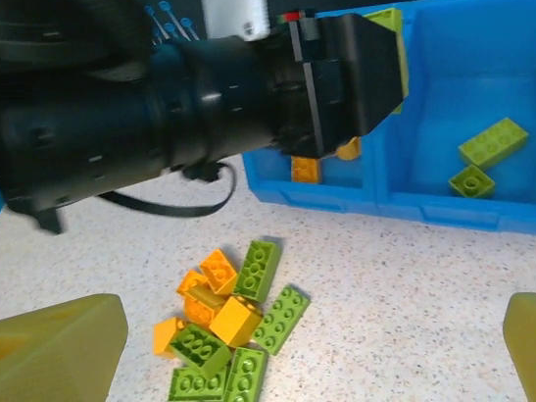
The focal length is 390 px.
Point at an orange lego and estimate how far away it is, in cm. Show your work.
Location: (235, 323)
Edge pixels: (223, 340), (250, 304)
Size in pixels = √((250 − 223)² + (340 − 304)²) = 45 px
True size ≈ 4.2 cm
Distance = focal length × true size ÷ size in pixels = 390 × 4.2 ÷ 45 = 36.4 cm
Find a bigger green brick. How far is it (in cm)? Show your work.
Location: (260, 267)
Edge pixels: (248, 298), (267, 242)
Size in pixels = √((267 − 248)² + (298 − 242)²) = 59 px
True size ≈ 6.5 cm
Distance = focal length × true size ÷ size in pixels = 390 × 6.5 ÷ 59 = 43.0 cm
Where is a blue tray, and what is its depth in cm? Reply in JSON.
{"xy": [486, 51], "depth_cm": 45.2}
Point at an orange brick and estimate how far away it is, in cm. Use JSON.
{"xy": [166, 330], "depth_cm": 40.5}
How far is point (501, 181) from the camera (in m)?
0.40
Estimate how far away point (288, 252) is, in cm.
44.4
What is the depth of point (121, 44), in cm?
12.2
